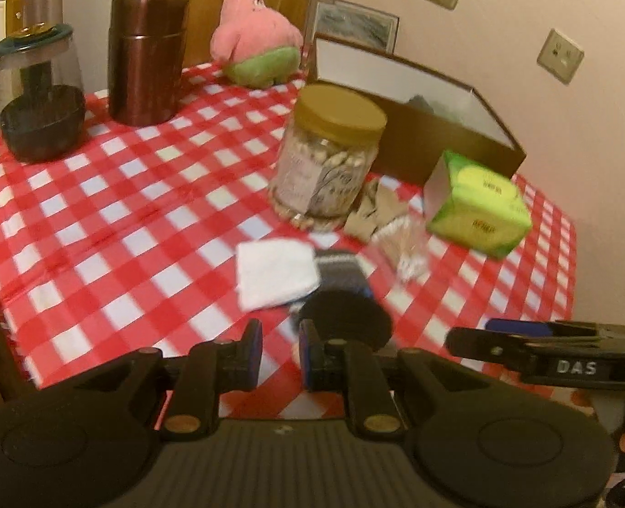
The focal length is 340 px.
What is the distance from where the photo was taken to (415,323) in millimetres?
342

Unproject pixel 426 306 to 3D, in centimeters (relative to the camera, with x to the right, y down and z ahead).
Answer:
(12.7, 5.8, 36.0)

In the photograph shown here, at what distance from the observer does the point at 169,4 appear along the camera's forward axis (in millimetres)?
311

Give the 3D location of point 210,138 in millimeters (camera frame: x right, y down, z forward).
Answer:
(-139, -160, 436)

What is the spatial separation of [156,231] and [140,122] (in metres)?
0.20

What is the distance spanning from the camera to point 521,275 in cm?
43.9

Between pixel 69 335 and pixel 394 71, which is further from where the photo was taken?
pixel 394 71

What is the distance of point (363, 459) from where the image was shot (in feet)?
0.17

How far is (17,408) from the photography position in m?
0.05

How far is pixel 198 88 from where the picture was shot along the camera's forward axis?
51.5 cm

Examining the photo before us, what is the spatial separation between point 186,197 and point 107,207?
9.0 cm

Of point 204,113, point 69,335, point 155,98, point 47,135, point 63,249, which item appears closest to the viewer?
point 69,335

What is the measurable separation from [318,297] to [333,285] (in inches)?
1.30

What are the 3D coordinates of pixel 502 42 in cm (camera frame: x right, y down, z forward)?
(41.8, -44.1, 54.0)

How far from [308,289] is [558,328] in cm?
22.3

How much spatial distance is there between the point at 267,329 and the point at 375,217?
0.621 ft

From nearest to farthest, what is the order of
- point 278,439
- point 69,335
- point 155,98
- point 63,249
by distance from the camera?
1. point 278,439
2. point 69,335
3. point 63,249
4. point 155,98

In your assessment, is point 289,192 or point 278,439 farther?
point 289,192

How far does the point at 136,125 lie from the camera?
0.41m

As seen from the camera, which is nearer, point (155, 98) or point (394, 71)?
point (155, 98)

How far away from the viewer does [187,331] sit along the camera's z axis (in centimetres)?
26.6

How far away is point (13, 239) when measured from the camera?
0.817ft

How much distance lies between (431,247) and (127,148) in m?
0.41
